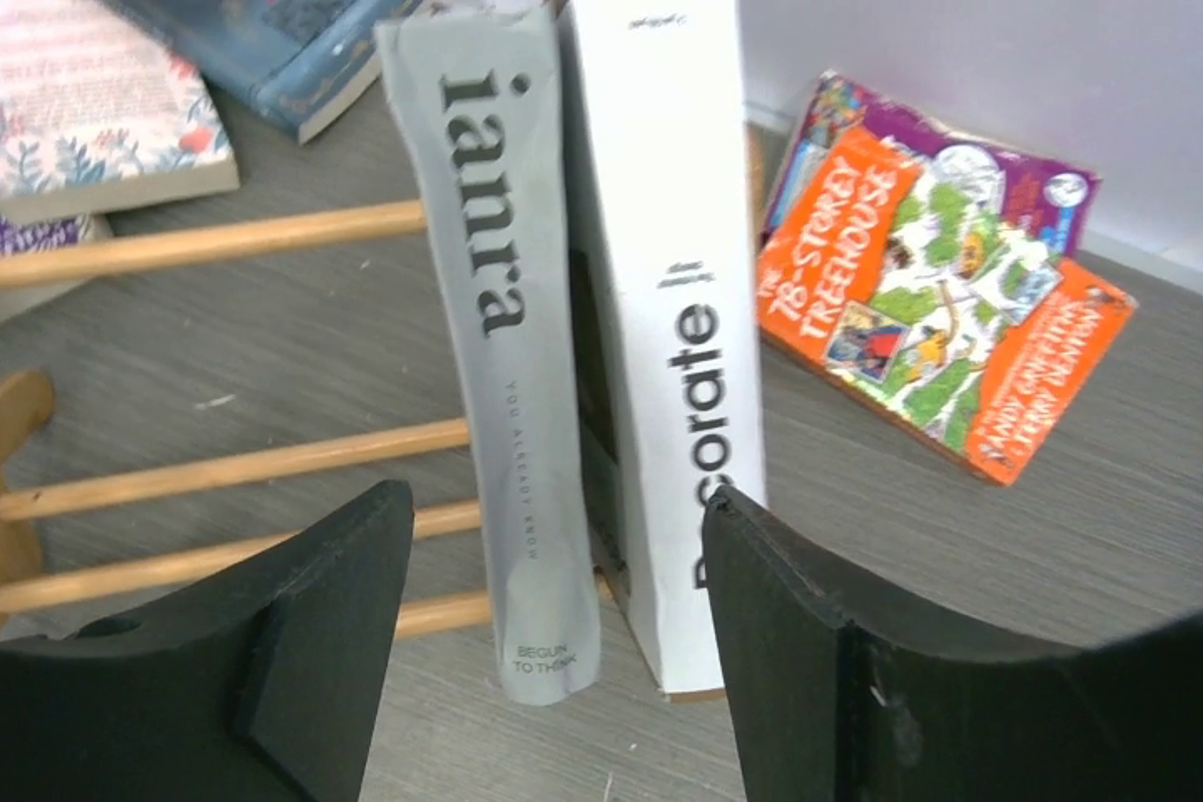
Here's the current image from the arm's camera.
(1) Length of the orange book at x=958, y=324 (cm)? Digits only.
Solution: 19.6
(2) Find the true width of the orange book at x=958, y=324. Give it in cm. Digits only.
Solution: 13.3
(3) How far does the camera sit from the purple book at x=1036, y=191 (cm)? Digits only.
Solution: 47.4
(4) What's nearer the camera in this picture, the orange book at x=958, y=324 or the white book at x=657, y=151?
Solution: white book
